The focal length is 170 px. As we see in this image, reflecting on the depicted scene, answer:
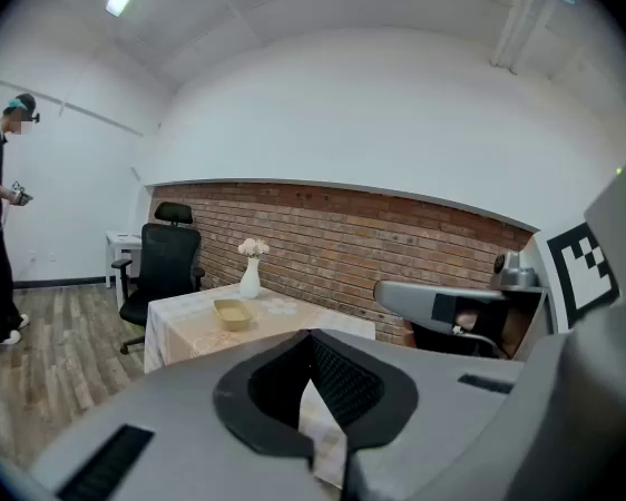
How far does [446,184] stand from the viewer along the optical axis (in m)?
0.716

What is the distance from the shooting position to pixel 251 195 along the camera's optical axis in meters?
1.215

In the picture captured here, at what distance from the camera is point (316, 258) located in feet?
3.462

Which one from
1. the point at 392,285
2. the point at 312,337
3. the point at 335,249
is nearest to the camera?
the point at 312,337

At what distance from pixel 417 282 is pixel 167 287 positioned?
1856mm

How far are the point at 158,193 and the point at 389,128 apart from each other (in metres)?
2.708

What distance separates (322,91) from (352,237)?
103.4 cm

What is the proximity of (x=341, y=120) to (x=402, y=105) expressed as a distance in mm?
396

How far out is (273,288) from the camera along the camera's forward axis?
3.755 ft

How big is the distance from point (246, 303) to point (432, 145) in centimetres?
127.6

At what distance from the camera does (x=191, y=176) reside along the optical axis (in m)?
1.259

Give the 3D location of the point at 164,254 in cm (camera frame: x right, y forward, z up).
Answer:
(-126.6, 114.5, -3.7)

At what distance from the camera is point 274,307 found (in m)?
0.768

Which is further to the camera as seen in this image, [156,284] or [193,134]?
[193,134]

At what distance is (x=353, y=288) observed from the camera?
3.238ft

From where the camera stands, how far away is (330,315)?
2.634ft

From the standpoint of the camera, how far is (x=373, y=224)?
3.145 feet

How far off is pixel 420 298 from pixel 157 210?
1818 millimetres

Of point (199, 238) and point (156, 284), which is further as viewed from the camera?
point (199, 238)

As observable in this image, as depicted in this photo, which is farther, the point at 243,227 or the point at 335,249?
the point at 243,227

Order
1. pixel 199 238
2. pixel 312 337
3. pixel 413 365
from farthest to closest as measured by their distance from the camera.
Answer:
pixel 199 238 → pixel 312 337 → pixel 413 365

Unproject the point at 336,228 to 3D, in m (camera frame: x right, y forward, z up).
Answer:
(0.147, 1.022, 0.133)

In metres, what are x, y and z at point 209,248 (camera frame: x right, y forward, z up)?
(-0.913, 1.345, 0.013)
